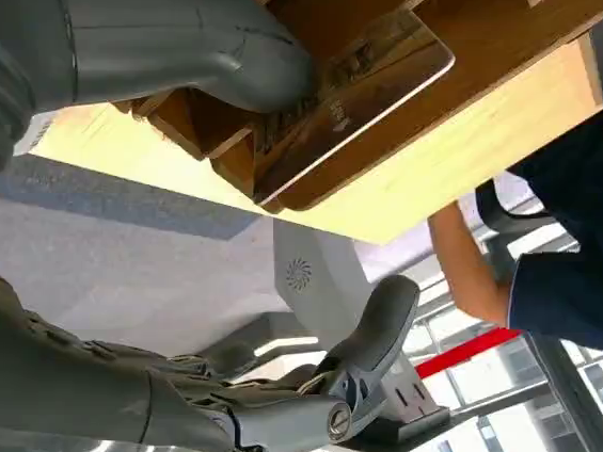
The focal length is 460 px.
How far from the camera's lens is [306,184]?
15.4 cm

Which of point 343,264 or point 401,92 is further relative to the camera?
point 343,264

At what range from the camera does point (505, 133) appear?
445 mm

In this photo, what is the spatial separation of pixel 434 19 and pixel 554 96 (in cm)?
33.0

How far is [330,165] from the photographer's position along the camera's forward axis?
5.93 inches

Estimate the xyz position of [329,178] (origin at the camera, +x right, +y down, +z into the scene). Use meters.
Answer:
(0.009, -0.015, 0.151)

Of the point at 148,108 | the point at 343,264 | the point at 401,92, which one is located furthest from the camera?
the point at 343,264

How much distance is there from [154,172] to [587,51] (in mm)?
341

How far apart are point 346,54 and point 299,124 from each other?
0.074ft

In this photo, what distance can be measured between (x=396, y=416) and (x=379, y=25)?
109.9cm

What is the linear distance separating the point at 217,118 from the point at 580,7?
0.337ft

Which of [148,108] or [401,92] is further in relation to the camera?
[148,108]

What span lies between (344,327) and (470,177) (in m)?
0.841

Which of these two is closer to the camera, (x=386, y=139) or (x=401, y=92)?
(x=401, y=92)

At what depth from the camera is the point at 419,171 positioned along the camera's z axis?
1.515 feet

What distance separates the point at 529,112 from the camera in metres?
0.422

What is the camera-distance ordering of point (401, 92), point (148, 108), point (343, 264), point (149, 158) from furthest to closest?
point (343, 264) > point (149, 158) > point (148, 108) > point (401, 92)

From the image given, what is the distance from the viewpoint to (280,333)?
3.740m

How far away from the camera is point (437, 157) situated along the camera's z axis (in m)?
0.448

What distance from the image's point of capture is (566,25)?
0.116 metres

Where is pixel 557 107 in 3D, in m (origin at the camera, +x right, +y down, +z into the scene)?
(0.238, -0.111, 0.427)

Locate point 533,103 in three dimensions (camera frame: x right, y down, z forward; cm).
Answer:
(20.5, -10.8, 40.8)

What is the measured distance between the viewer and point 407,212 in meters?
0.559
